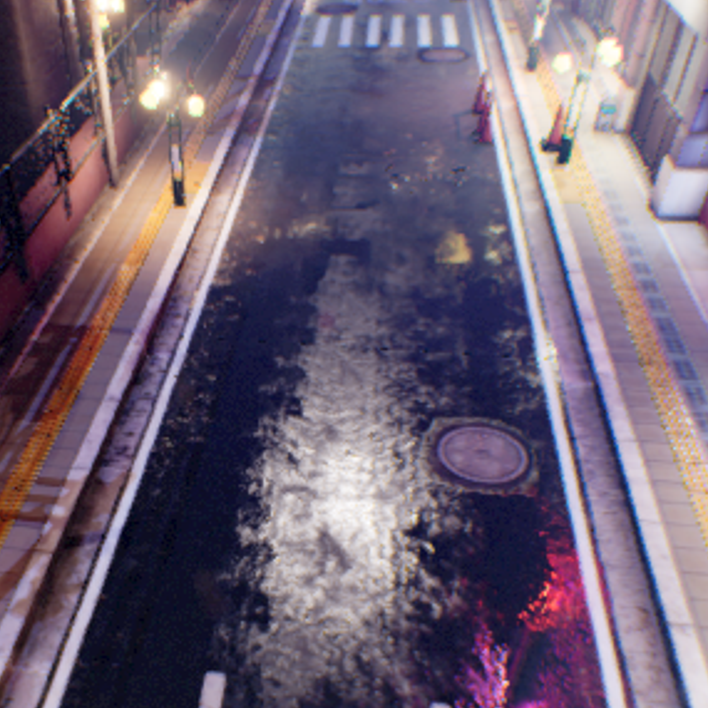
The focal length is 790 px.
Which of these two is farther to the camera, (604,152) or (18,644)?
(604,152)

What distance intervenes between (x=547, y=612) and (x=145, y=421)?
5.43 m

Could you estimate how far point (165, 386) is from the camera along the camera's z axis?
11.0 metres

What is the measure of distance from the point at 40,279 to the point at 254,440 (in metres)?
5.16

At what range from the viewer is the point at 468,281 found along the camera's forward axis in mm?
13872

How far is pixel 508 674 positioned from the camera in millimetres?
7636

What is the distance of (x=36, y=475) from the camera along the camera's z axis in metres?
9.00

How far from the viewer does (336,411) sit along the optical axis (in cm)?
1082

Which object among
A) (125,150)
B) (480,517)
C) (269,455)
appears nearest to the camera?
(480,517)

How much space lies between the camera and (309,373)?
11486 millimetres

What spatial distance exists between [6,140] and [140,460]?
32.9 ft

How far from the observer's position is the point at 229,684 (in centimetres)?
717

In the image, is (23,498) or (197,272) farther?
(197,272)

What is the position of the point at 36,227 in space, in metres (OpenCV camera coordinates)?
(-4.93, -1.94, 11.96)

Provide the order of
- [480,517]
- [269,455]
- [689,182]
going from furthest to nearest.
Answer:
[689,182]
[269,455]
[480,517]

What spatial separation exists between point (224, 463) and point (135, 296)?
4.08 m

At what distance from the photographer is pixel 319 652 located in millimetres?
7598

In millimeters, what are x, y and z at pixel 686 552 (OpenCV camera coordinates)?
(3356, 2140, 8902)

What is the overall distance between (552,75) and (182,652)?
18537 millimetres

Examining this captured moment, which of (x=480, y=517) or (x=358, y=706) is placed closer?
(x=358, y=706)

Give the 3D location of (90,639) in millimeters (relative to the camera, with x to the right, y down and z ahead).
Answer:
(-2653, 2891, 7397)

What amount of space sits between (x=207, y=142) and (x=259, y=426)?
964cm

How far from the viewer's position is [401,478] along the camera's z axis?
9.81 meters
